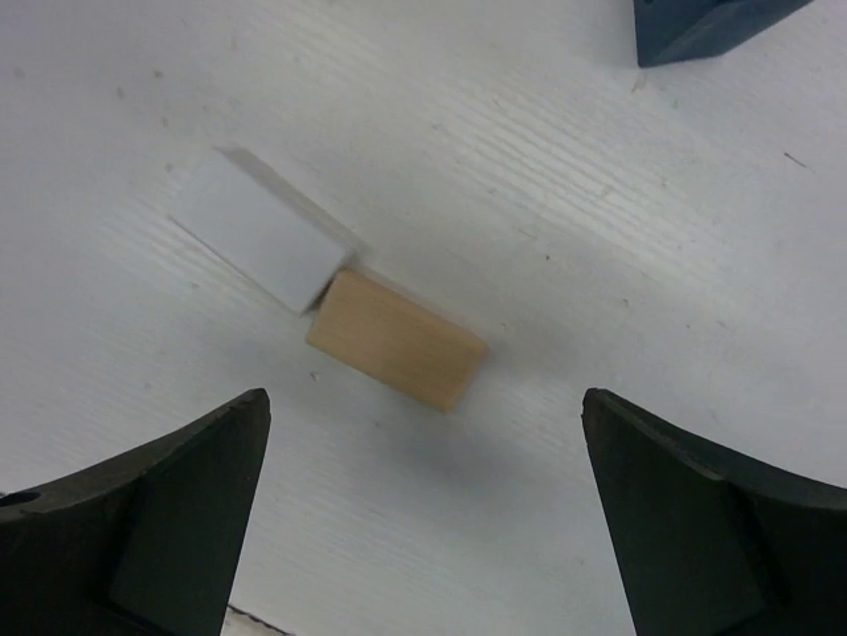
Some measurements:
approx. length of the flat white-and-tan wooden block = 59 mm.
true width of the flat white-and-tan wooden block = 31 mm.
